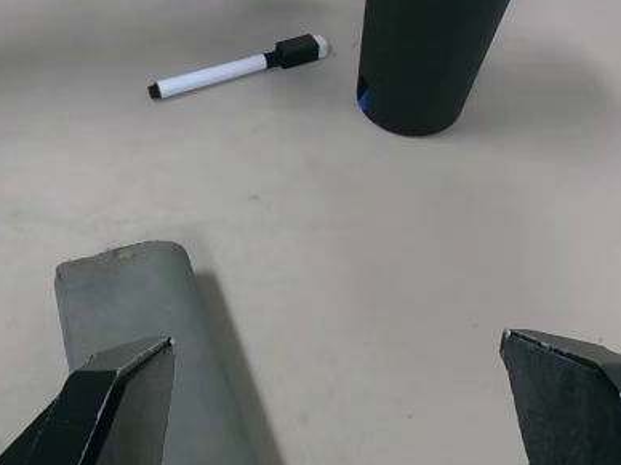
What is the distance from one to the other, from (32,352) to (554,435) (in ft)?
0.697

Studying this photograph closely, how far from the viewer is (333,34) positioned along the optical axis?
0.373 metres

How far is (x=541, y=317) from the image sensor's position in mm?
271

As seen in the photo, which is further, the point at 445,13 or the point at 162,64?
the point at 162,64

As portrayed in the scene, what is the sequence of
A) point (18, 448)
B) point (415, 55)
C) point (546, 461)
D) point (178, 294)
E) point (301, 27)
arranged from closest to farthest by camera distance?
point (18, 448), point (546, 461), point (178, 294), point (415, 55), point (301, 27)

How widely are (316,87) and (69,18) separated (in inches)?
5.88

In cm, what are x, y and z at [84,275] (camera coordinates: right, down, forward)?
(-9.1, 1.7, 24.7)

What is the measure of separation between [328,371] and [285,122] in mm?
140

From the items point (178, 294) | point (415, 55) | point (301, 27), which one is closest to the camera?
point (178, 294)

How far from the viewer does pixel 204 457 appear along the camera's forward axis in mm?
203

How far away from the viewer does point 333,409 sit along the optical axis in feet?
0.763

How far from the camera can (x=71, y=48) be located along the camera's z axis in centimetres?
34.8

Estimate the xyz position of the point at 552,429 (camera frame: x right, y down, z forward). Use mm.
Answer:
(33, 27, 86)

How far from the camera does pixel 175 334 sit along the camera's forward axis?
23.1cm

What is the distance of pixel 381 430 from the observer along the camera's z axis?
22.9 centimetres

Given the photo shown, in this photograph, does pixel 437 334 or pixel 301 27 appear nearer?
pixel 437 334

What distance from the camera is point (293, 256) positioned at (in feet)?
0.903

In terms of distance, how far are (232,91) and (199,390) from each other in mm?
178

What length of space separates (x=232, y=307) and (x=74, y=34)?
7.88 inches

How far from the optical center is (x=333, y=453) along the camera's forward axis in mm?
222

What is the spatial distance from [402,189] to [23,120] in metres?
0.192

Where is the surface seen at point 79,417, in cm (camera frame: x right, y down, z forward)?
(-2.6, 2.1, 6.9)

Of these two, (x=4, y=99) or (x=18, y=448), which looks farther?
(x=4, y=99)
